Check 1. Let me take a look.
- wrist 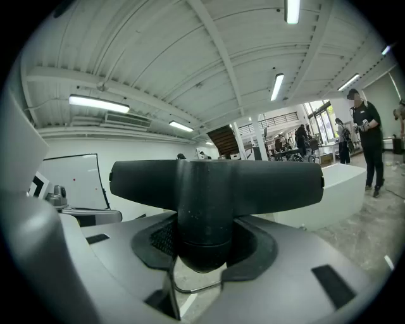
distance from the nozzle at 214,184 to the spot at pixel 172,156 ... 4.34 m
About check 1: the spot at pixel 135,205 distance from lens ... 2.36 m
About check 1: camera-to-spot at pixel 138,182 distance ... 0.10 m
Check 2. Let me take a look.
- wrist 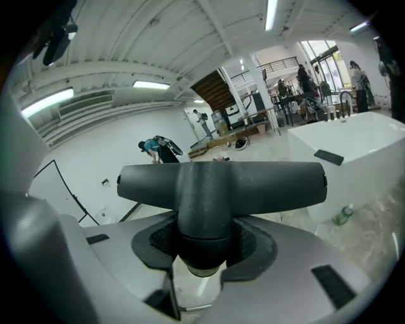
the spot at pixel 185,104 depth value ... 4.78 m
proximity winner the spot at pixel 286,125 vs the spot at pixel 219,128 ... The spot at pixel 286,125
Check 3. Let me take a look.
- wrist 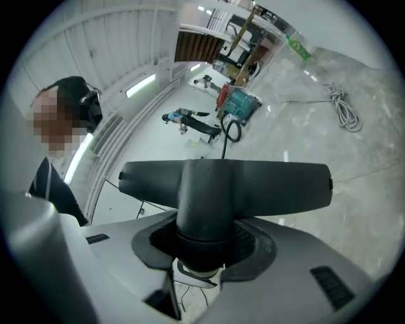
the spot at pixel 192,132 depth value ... 3.40 m
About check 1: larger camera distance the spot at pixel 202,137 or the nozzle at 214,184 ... The spot at pixel 202,137
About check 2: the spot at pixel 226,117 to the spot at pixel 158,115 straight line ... 2.88 m
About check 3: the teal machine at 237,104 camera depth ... 0.91 m
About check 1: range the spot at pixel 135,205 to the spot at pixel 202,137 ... 4.59 m
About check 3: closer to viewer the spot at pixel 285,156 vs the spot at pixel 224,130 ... The spot at pixel 285,156
